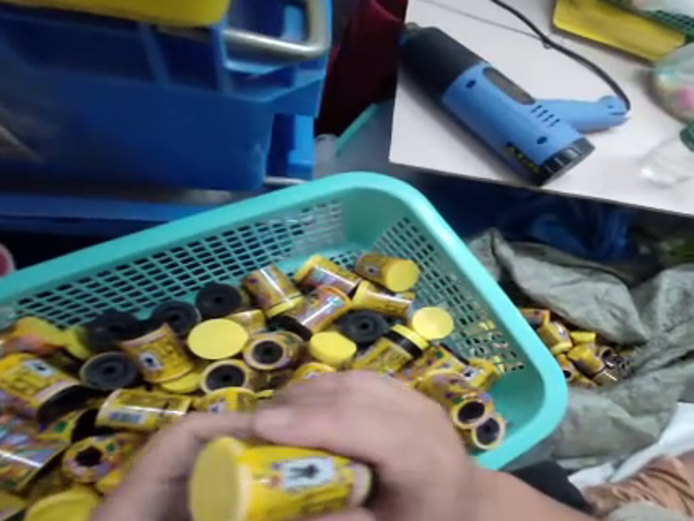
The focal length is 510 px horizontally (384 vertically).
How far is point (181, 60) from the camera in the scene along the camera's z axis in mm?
235

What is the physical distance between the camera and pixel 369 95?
772mm

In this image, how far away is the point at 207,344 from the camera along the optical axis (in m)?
0.333

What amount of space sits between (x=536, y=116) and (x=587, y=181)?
0.133 metres

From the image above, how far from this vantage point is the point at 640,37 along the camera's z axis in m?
0.596

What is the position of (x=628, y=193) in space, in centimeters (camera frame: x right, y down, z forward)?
(31.6, -10.0, 51.6)

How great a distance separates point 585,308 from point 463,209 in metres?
0.247

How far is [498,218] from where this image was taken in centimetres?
68.6

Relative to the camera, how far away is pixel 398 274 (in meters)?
0.378

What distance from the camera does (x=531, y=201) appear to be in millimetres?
657

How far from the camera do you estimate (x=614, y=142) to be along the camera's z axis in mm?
535

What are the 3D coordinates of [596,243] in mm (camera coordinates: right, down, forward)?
(346, -31, 642)

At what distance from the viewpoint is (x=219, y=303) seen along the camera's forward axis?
1.212 feet

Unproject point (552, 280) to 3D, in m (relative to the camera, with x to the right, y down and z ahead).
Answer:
(0.268, 0.034, 0.614)
